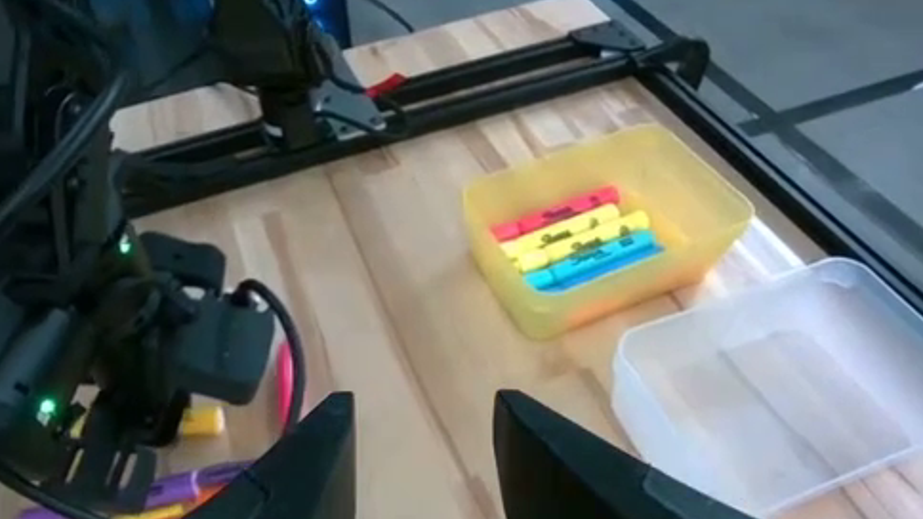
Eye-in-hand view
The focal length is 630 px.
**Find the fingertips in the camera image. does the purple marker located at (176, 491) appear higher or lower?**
lower

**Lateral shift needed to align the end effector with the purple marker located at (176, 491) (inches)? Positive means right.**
-5.6

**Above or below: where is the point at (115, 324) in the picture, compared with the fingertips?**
above

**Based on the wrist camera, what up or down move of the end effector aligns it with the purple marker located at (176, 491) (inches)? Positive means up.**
-7.6

